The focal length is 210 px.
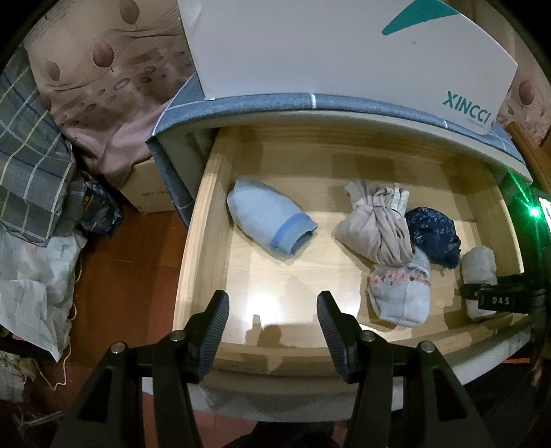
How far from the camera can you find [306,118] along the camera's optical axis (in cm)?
13.8

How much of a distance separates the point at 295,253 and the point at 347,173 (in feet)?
0.464

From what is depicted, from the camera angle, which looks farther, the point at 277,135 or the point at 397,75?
the point at 277,135

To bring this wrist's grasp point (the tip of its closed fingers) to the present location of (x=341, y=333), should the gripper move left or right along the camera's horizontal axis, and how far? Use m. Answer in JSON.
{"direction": "right", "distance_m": 0.028}

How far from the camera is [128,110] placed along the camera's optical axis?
1.433 ft

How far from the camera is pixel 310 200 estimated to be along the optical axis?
0.865ft

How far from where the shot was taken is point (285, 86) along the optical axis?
137 millimetres

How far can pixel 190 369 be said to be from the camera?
0.200 feet

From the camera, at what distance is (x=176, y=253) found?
604 millimetres

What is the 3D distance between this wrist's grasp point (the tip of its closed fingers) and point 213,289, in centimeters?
8.7

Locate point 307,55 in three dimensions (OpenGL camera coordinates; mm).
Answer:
(25, 131, -111)

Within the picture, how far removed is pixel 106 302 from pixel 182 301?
0.673m

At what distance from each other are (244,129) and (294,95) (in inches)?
6.64

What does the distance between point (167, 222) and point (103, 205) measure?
26.5cm

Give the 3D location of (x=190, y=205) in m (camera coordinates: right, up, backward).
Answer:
(-0.105, 0.039, -0.256)

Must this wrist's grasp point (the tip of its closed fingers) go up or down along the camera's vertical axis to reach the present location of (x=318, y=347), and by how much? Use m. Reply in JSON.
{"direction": "down", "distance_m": 0.079}

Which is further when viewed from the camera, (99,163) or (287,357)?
(99,163)

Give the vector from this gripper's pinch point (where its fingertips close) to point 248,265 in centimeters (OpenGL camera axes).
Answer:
(-2.6, 0.3, -10.3)

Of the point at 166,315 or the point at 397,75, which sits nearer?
the point at 397,75

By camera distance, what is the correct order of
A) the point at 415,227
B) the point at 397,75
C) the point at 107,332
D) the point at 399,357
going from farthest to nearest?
the point at 107,332 → the point at 415,227 → the point at 397,75 → the point at 399,357

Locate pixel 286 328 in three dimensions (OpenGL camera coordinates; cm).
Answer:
(1.4, -9.5, -20.3)

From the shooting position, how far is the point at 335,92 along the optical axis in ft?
0.450

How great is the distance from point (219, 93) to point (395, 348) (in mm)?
204

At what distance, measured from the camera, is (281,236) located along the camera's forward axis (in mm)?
204

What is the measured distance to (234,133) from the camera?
25.1 cm

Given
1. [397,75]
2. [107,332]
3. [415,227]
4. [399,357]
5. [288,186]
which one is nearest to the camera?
[399,357]

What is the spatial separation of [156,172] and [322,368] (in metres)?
0.558
